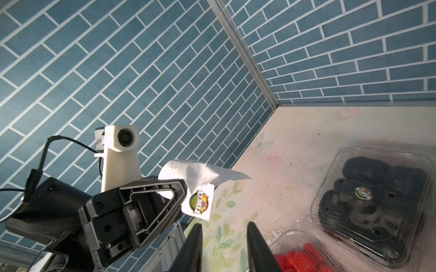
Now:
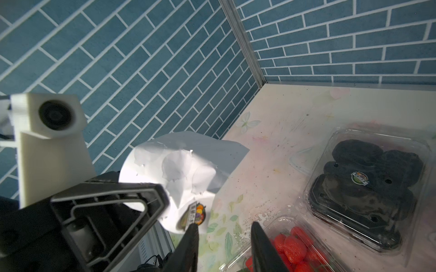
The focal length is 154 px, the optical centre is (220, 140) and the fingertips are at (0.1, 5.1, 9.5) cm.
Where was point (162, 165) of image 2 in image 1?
[186, 169]
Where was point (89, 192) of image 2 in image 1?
[141, 184]
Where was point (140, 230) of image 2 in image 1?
[169, 211]
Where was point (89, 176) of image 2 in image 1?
[139, 177]
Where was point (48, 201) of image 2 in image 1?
[118, 189]
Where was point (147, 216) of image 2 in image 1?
[174, 201]
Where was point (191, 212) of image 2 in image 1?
[199, 198]
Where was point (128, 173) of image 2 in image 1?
[164, 173]
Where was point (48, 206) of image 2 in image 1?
[117, 192]
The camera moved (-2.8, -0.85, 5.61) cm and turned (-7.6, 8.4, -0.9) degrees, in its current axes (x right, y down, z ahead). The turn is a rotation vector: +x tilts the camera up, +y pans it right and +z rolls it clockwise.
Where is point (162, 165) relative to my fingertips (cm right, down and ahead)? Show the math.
In image 1: (186, 169)
Lens distortion: small
Corrected for the turn = (186, 169) rotated by (7.6, -8.4, 0.9) degrees = (162, 148)
Shift in y = 148 - 165 = -17 px
Pixels from centre = 148 - 140 = 8 px
Depth = (focal length × move down - pixels from centre × move ahead) / shift = (154 × (-0.85) - 8 × 5.61) / (-17) = (-130.9 - 44.88) / (-17) = -175.78 / (-17) = 10.3 cm
Right of the camera ≈ -3.9 cm
Down from the camera ≈ 1.5 cm
From the fingertips = (right, down, depth) - fingertips = (-3.9, 1.5, 10.3) - (0.1, 5.1, 9.5) = (-4.0, -3.6, 0.8) cm
Would the fingertips close on that exact spot? no
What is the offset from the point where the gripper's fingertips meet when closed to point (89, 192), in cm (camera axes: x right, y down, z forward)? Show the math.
In image 1: (141, 184)
Lens distortion: small, but non-square pixels can throw off triangulation
Depth by eye ≈ 10.3 cm
Right of the camera ≈ -8.8 cm
Down from the camera ≈ 3.3 cm
From the fingertips = (right, down, depth) - fingertips = (-8.8, 3.3, 10.3) - (0.1, 5.1, 9.5) = (-8.9, -1.8, 0.8) cm
Would the fingertips close on that exact spot? no
